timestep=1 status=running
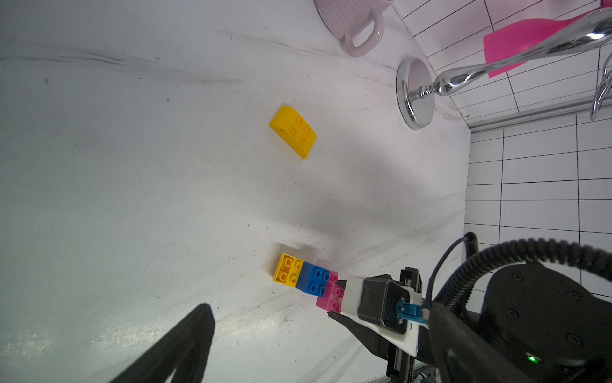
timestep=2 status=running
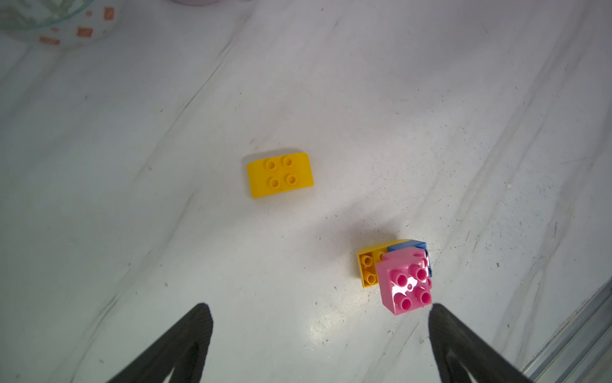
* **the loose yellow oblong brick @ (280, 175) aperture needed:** 3 cm
